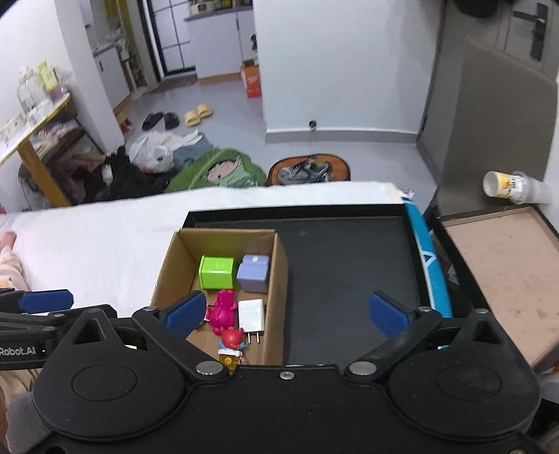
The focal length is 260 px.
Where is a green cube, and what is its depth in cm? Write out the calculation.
Pixel: (217, 272)
Edge pixels: (216, 290), (217, 257)
Size in pixels = sqrt((217 - 216)^2 + (290 - 257)^2) = 33 px
Real size: about 5.1 cm
Depth = focal length * real size / size in pixels = 260 * 5.1 / 33 = 40.2 cm
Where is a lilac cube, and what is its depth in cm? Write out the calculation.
Pixel: (253, 273)
Edge pixels: (251, 292), (254, 254)
Size in pixels = sqrt((254 - 251)^2 + (292 - 254)^2) = 38 px
Real size: about 5.8 cm
Depth = focal length * real size / size in pixels = 260 * 5.8 / 38 = 39.7 cm
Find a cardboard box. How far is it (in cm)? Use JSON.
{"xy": [278, 279], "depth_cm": 33.4}
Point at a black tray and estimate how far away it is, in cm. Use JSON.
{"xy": [342, 262], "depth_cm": 43.3}
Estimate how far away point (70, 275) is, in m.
0.443
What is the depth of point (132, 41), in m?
2.091
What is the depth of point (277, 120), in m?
1.428
